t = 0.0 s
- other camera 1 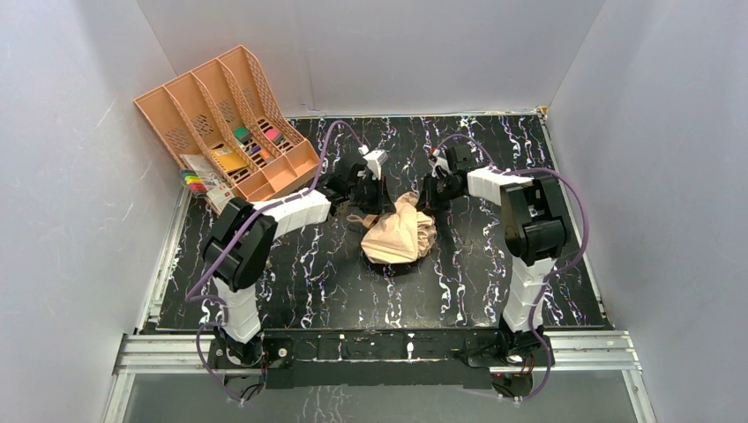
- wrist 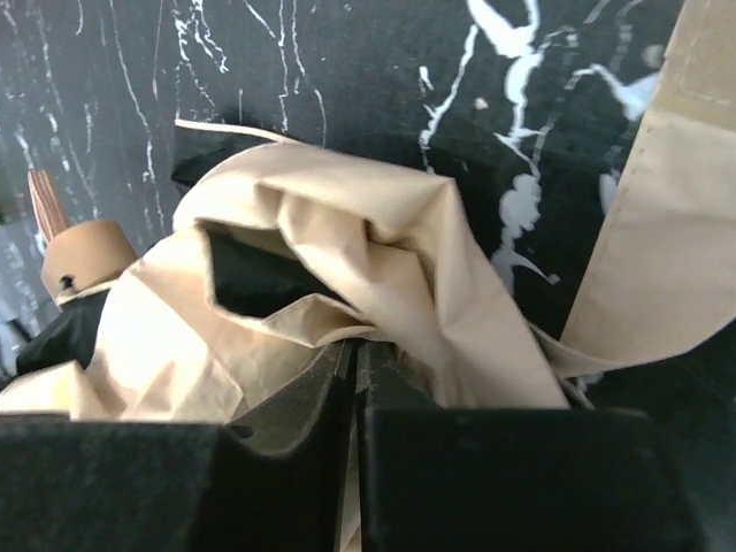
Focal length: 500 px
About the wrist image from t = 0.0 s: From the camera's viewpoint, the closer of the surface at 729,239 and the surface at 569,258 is the surface at 729,239.
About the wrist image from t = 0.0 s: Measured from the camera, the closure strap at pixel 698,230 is 0.086 meters away.
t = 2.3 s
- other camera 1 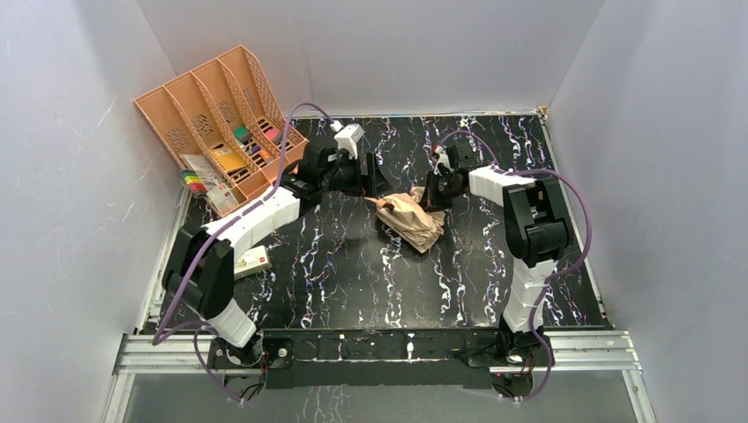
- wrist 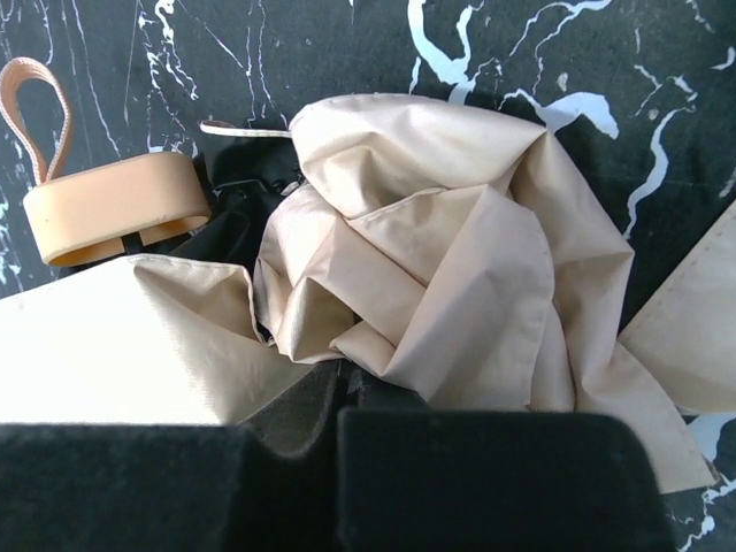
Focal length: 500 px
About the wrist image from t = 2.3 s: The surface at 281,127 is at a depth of 0.148 meters.
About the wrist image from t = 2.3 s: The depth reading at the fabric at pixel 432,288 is 0.091 meters.
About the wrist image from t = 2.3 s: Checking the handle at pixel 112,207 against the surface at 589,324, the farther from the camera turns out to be the handle at pixel 112,207.
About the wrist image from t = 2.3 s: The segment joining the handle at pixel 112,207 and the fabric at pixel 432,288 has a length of 0.111 meters.
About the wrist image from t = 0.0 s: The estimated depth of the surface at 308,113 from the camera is 0.137 meters.
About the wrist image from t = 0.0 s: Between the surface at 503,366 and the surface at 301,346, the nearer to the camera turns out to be the surface at 503,366.
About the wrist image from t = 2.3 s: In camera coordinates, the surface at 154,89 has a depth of 0.176 meters.
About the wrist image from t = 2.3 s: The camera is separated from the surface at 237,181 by 0.165 meters.
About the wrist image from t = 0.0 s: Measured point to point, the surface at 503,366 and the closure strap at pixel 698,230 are 0.042 meters apart.
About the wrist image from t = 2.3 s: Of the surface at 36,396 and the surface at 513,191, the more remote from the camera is the surface at 36,396.
